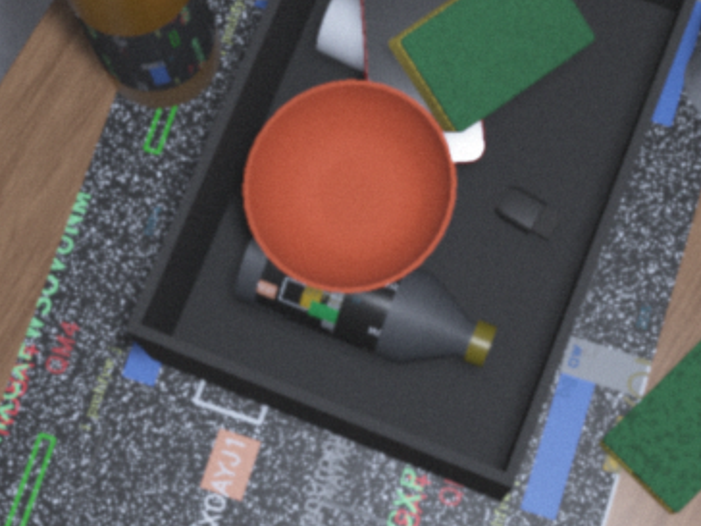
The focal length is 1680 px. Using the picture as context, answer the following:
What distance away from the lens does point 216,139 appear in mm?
1089

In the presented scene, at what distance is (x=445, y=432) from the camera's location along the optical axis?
116.2 centimetres

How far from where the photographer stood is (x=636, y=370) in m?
1.171

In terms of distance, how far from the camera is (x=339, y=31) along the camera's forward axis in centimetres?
116.9

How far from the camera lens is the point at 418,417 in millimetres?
1165

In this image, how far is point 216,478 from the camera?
3.816 ft

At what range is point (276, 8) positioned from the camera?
110.7 cm

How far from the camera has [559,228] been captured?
3.905ft
